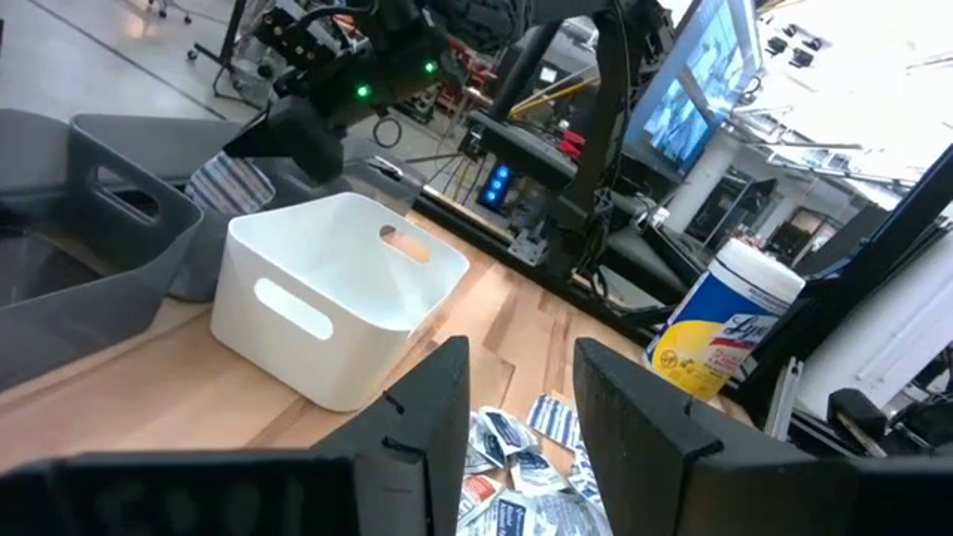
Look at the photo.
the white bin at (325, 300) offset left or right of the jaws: left 10 cm
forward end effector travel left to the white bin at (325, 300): 17 cm
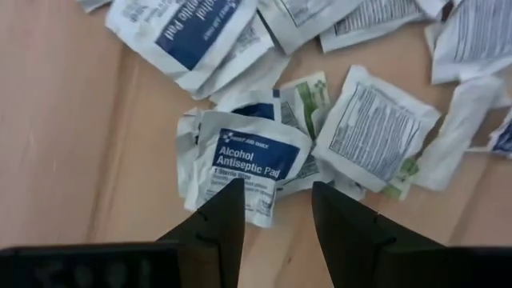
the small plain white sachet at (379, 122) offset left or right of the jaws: right 4 cm
